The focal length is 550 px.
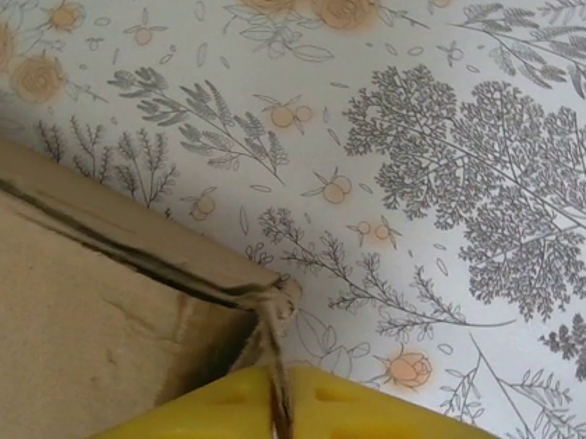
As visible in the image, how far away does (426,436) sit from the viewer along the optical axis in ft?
0.228

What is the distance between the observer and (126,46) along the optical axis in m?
0.289

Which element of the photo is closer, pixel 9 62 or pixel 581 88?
pixel 581 88

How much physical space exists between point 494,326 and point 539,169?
0.260 ft

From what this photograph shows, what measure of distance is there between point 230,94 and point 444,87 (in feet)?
0.358

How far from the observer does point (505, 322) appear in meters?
0.265

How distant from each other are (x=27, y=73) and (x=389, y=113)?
0.658 ft

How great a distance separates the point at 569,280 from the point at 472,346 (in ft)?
0.182

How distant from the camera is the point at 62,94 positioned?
291mm

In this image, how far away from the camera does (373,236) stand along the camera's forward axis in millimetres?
273

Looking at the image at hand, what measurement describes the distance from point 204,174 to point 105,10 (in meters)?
0.110

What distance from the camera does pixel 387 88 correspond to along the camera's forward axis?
10.83 inches

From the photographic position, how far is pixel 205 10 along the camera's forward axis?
0.286 metres

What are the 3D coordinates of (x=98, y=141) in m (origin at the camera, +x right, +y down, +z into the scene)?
(-0.105, -0.042, 0.288)

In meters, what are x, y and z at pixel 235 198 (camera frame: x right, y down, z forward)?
(-0.030, -0.011, 0.280)

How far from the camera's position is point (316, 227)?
27.5cm

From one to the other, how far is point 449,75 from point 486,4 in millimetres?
41

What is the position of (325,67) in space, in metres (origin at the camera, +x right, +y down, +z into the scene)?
(0.017, -0.079, 0.279)

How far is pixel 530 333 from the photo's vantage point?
10.39 inches

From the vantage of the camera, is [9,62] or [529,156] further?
[9,62]
